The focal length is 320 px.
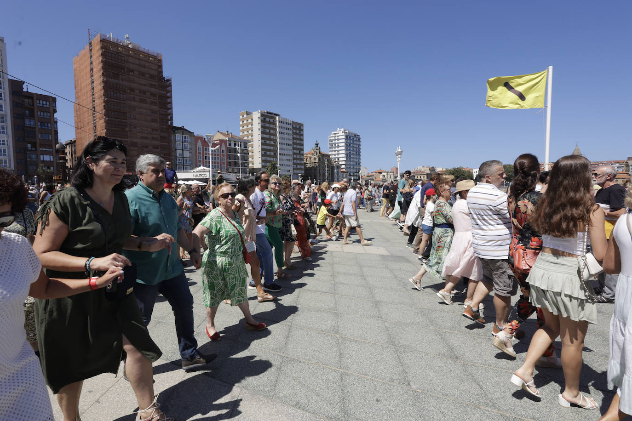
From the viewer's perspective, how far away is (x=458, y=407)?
2.32 meters

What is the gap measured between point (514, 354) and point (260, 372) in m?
2.32

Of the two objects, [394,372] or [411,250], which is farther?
[411,250]

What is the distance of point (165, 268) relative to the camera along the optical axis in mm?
2637

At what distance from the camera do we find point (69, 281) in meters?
1.58

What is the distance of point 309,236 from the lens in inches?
337

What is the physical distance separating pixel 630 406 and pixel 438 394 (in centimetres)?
111

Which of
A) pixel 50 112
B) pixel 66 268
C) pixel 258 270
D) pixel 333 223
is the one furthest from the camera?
pixel 50 112

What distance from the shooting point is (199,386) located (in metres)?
2.60

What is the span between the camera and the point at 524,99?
7.69 meters

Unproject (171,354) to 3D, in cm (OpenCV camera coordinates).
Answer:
(-140, 139, 312)

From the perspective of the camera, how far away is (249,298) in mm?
4793

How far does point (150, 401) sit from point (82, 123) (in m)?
81.0

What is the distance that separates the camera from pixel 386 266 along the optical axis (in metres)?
6.66

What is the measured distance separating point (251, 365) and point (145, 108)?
76680 millimetres

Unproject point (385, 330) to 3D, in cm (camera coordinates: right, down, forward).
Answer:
(78, 135, 363)

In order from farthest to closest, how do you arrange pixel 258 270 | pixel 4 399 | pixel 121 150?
pixel 258 270 → pixel 121 150 → pixel 4 399

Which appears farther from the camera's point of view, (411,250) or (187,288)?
(411,250)

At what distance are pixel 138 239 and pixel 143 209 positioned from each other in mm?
316

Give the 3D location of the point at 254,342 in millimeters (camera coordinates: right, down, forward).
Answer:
(-640, 1374, 3367)

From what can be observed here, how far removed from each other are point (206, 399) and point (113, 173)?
178 centimetres

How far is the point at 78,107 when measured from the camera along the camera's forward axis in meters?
67.3

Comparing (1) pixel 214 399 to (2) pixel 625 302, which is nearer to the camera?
(2) pixel 625 302
